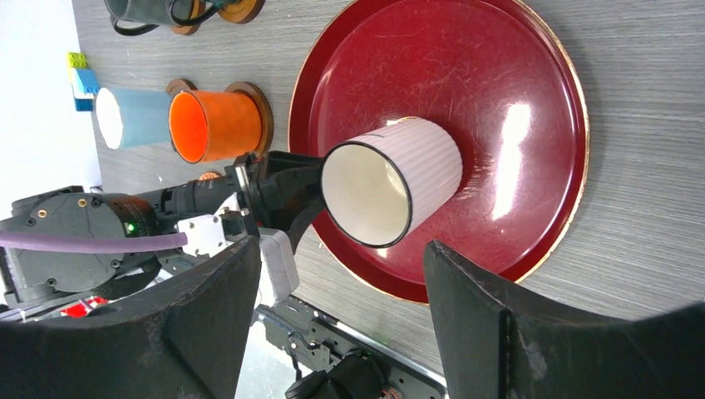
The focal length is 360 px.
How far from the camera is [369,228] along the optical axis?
30.4 cm

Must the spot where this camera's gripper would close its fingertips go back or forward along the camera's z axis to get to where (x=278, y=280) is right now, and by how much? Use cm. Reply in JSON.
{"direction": "forward", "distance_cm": 5.6}

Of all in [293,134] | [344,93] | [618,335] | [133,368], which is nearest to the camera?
[618,335]

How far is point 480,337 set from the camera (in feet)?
0.284

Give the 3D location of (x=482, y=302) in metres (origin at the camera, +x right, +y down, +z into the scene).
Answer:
(0.032, 0.023, 0.086)

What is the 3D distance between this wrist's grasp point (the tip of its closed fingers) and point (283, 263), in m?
0.072

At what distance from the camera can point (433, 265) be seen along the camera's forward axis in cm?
13.3

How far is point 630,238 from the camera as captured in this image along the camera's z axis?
0.873ft

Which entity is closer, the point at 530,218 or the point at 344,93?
the point at 530,218

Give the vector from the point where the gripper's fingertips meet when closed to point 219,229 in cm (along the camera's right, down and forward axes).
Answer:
(-6.9, -0.4, 5.3)

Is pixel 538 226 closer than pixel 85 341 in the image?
No

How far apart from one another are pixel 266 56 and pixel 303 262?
10.82 inches

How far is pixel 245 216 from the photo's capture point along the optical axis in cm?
20.9

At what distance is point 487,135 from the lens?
0.310 m

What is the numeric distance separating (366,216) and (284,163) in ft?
0.282

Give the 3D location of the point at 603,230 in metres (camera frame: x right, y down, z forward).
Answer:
(0.198, 0.021, 0.275)

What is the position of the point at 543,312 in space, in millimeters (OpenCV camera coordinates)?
(40, 22, 74)

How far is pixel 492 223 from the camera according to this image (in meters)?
0.324

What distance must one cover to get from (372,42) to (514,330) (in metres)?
0.343

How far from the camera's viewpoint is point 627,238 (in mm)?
267

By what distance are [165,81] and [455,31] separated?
20.27 inches

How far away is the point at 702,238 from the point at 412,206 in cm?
19.6

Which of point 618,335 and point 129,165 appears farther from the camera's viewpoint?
point 129,165

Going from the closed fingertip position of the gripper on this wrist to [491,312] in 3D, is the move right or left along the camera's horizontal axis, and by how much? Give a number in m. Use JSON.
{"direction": "right", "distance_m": 0.035}

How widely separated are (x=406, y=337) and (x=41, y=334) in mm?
412

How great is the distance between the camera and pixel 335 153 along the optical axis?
28.9 centimetres

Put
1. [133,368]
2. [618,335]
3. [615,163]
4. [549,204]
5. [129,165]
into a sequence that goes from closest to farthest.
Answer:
[618,335]
[133,368]
[615,163]
[549,204]
[129,165]
